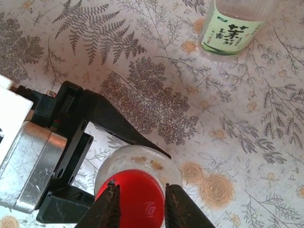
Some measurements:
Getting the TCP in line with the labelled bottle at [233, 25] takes 99 mm to the right and 40 mm up.
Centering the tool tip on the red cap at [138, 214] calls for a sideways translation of 2 mm to the left.
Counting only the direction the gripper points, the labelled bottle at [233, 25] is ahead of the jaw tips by 208 mm.
